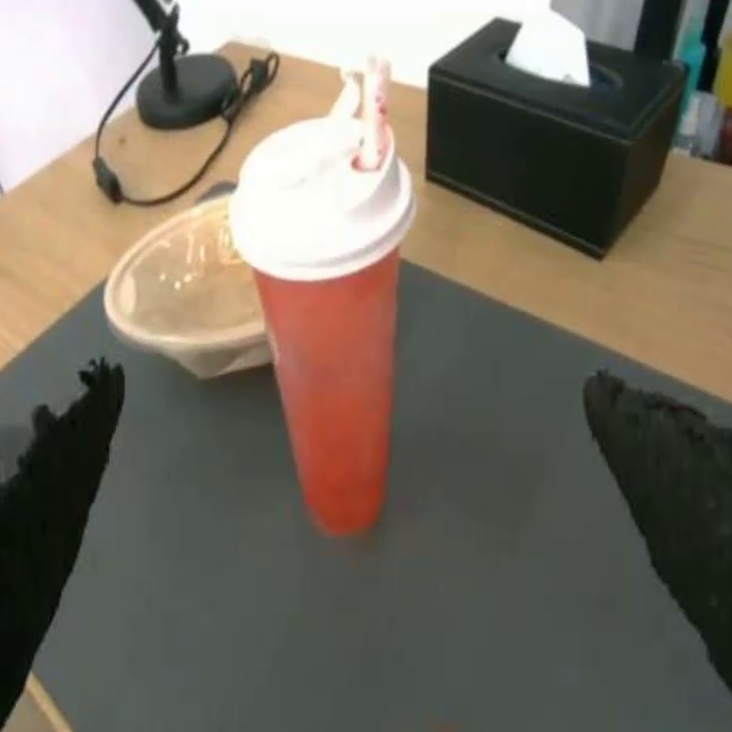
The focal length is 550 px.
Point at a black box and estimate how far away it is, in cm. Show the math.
Pixel: (567, 158)
Edge pixels: (428, 105), (662, 167)
Apparent size = √((662 - 428)² + (167 - 105)²) = 242 px
Actual size ≈ 22.3 cm
Depth = focal length · actual size / apparent size = 550 · 22.3 / 242 = 50.7 cm
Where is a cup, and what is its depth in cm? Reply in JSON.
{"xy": [320, 223], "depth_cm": 23.9}
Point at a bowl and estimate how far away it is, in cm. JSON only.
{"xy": [180, 295], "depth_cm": 47.2}
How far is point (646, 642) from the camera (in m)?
0.310
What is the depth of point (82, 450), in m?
0.103
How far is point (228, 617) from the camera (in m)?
0.348
